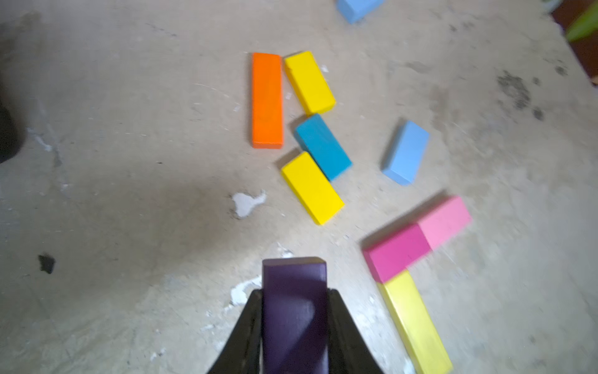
- camera range to the scuffed tabletop at x=130, y=112: 0.189 metres
- camera range to the surface at x=333, y=333: 0.079 metres
- camera range to the surface at x=422, y=68: 0.264 metres
- camera range to the surface at x=495, y=325: 0.219 metres
